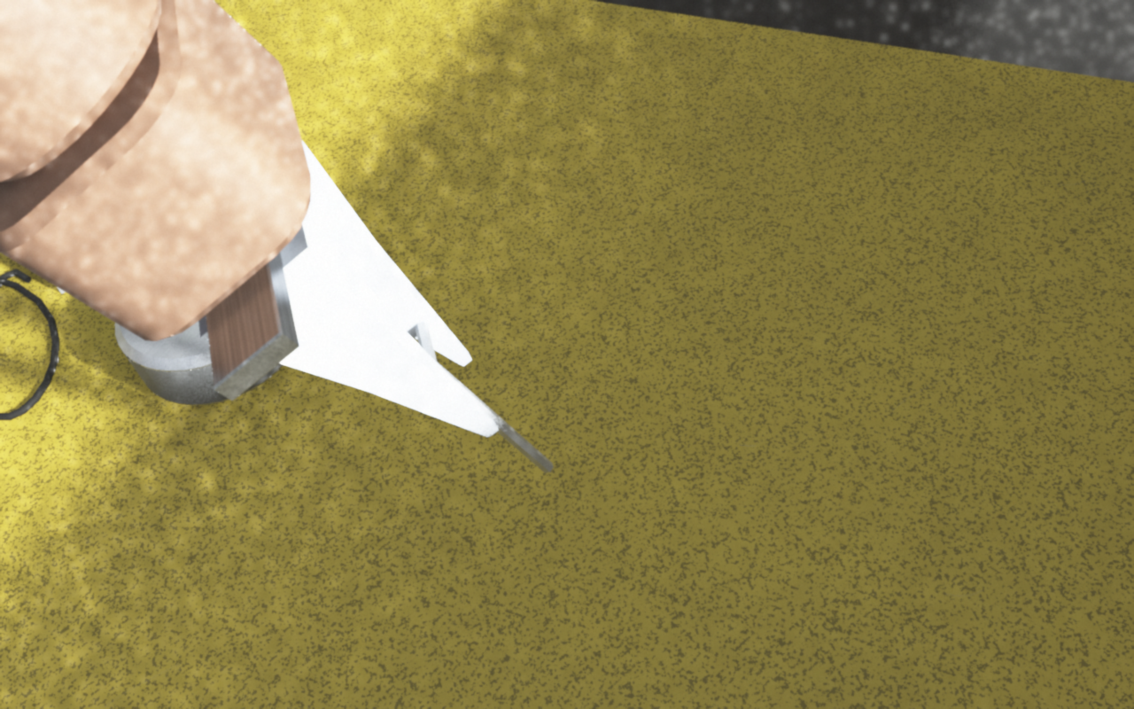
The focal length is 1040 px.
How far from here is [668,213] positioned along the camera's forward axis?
55.7 cm

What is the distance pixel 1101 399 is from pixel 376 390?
32.6cm

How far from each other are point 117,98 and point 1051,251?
1.441ft

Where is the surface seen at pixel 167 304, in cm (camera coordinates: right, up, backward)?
(-8.8, 1.1, -22.9)

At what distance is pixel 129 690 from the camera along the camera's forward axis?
418mm

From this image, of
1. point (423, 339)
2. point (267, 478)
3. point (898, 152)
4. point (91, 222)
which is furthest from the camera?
point (898, 152)

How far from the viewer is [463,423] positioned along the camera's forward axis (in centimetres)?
31.5

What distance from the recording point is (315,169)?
29.4 centimetres

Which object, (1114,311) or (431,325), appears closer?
(431,325)

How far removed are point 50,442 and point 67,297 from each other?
102 millimetres

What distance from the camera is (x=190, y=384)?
1.616ft

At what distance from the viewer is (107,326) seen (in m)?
0.554

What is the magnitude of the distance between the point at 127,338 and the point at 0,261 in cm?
16.2

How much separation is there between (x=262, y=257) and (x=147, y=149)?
34 mm

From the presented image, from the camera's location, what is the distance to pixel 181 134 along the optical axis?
0.208 m

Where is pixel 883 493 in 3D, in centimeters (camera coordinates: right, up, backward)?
(13.1, -5.8, -43.3)

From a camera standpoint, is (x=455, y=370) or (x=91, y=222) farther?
(x=455, y=370)

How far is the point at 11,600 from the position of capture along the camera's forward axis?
45.2cm

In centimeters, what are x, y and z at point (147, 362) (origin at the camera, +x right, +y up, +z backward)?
(-19.6, -0.4, -48.8)

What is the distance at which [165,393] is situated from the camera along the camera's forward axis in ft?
1.654

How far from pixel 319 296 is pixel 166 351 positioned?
26.9 cm

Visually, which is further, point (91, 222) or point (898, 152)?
point (898, 152)

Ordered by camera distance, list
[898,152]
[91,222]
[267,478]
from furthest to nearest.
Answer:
[898,152], [267,478], [91,222]
